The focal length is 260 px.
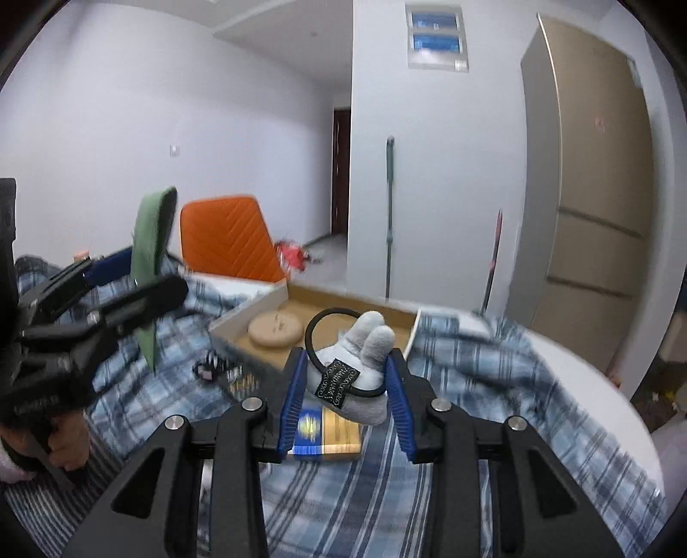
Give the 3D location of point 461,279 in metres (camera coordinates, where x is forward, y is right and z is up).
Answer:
(1.339, 0.654, 0.042)

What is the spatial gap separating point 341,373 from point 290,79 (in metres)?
3.53

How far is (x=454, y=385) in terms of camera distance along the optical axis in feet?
0.95

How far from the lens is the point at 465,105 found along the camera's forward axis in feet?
3.28

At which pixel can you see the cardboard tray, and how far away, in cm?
(275,298), 44.2 cm

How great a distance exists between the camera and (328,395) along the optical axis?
0.11 meters

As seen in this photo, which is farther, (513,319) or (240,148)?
(240,148)

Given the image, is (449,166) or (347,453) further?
(449,166)

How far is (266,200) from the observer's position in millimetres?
2694

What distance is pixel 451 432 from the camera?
0.212 ft

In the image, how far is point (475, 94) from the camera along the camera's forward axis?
37.48 inches

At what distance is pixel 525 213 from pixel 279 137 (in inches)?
104.27

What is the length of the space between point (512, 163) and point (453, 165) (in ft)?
1.07

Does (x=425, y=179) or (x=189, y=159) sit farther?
(x=189, y=159)

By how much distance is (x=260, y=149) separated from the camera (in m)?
2.38

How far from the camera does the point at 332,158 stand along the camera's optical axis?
3.95 metres

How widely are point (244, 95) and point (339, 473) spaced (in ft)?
9.20

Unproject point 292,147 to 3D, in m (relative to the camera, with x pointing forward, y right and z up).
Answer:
(2.902, -0.610, 1.730)

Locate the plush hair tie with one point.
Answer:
(359, 369)
